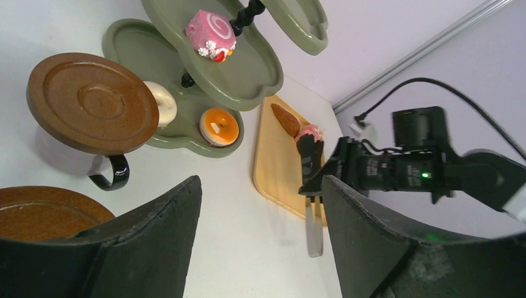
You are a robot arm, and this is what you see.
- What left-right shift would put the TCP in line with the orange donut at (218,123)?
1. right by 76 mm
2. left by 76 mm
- 2
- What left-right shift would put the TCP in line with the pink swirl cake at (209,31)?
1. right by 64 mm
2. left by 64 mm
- 2
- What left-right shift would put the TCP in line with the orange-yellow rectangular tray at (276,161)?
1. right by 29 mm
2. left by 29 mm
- 1
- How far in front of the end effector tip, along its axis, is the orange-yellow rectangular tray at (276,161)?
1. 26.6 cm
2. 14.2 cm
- 1
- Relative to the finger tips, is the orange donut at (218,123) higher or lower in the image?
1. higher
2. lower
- 1
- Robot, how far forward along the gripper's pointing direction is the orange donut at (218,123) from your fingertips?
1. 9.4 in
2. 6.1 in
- 1
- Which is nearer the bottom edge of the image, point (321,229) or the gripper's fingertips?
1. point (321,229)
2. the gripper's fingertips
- 1
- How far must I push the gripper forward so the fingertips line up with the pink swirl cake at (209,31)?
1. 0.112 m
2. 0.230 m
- 2
